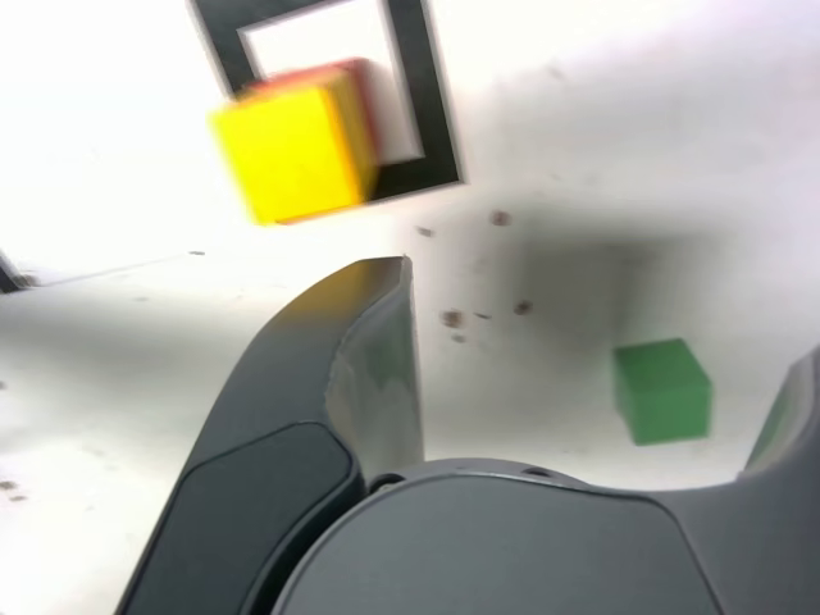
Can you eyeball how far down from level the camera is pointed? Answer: 58°
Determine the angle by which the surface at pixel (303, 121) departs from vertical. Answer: 89°
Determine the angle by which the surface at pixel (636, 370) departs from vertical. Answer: 4°
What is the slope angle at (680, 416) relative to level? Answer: 1°
